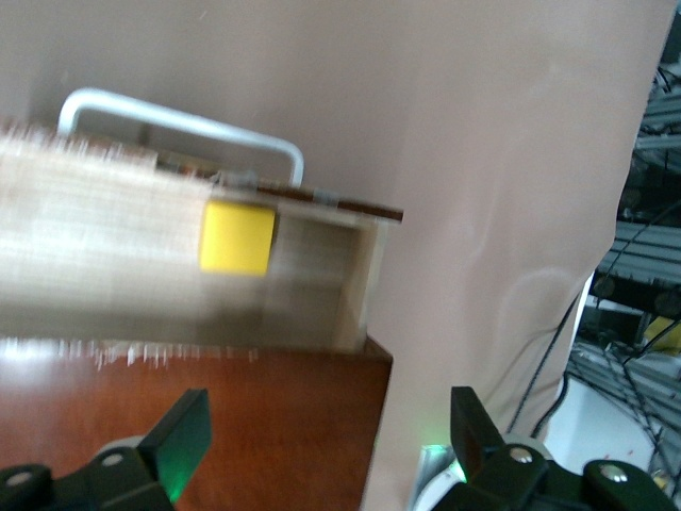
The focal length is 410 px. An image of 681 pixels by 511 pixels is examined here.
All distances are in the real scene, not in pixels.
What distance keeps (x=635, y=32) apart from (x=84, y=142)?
2.540 ft

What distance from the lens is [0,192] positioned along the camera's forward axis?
291mm

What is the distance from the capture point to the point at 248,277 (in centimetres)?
35.6

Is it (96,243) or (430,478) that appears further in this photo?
(430,478)

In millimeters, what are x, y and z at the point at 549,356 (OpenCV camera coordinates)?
(352, 164, 702)

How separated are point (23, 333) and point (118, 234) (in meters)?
0.098

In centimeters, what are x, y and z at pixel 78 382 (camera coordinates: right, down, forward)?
(-16.1, 7.4, 24.8)

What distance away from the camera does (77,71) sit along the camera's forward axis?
0.387 m

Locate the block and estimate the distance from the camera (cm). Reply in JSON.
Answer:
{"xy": [238, 238], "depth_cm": 31.4}

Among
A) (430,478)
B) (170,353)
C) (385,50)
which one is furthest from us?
(430,478)

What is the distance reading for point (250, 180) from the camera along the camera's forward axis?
0.288 meters

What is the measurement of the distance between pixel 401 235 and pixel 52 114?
40.3cm

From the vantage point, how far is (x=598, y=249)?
0.697m

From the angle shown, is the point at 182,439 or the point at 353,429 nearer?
the point at 182,439

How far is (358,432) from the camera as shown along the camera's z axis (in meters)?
0.330

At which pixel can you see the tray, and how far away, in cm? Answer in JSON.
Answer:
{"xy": [108, 245], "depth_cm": 31.8}

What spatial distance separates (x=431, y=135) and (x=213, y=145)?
27.6 centimetres

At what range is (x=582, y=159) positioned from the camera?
0.645 meters

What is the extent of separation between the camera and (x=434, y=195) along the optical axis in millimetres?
559
